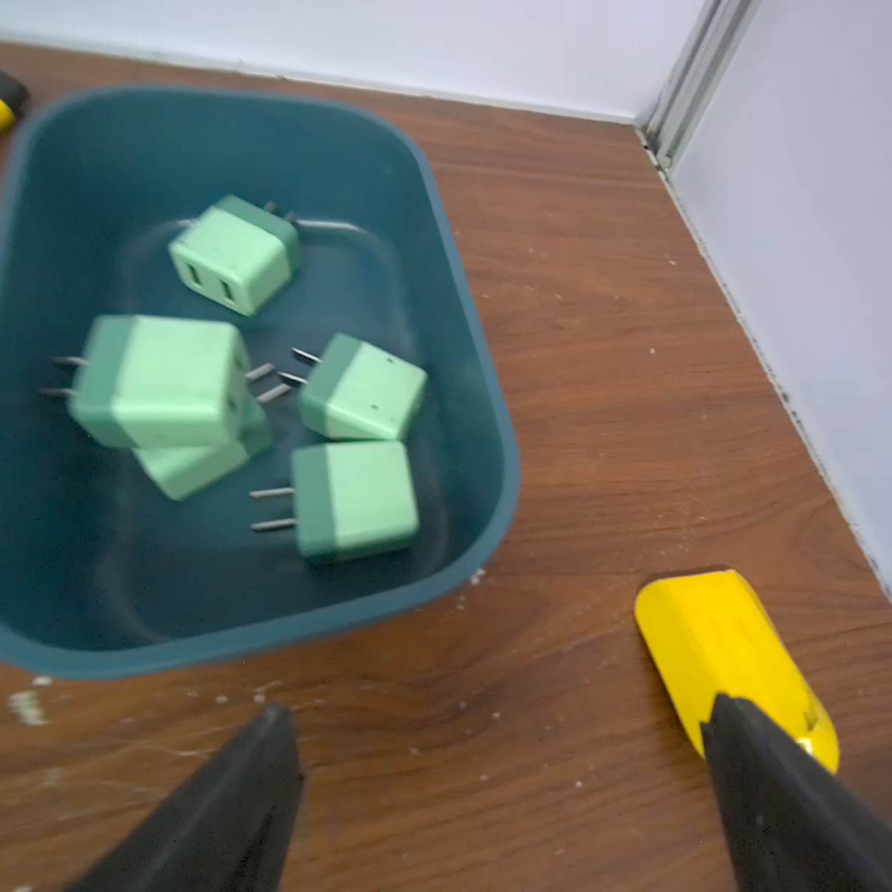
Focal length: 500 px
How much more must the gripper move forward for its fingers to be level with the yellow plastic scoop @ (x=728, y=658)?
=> 10.2 centimetres
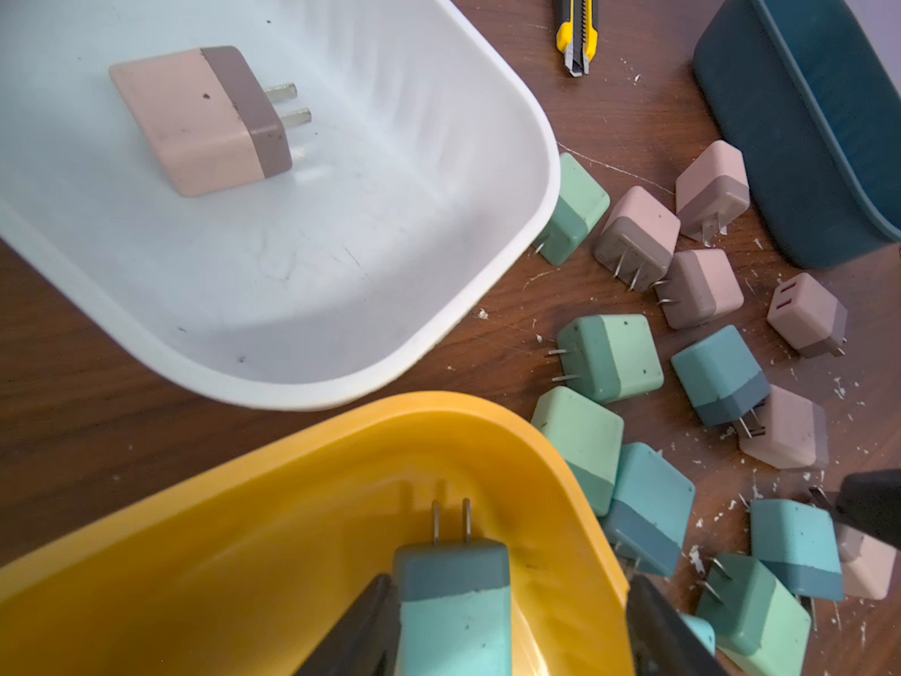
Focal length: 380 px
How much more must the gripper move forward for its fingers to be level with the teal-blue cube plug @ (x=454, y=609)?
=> 1.8 centimetres
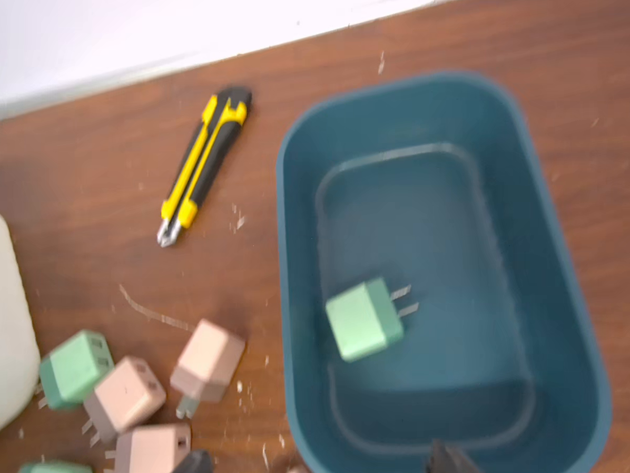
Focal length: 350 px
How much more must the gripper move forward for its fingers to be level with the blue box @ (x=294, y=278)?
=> 14.8 centimetres
